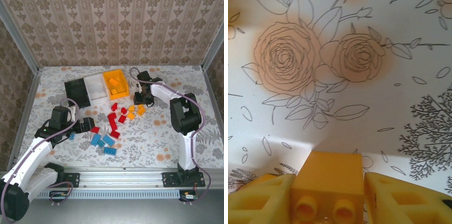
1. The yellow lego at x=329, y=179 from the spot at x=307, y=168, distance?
About 1.5 centimeters.
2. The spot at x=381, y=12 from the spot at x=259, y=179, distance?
About 12.6 centimeters.
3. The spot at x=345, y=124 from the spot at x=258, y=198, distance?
About 5.9 centimeters.
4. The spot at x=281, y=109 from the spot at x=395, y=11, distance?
About 8.3 centimeters.
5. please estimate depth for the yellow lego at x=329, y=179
About 8.3 centimeters.
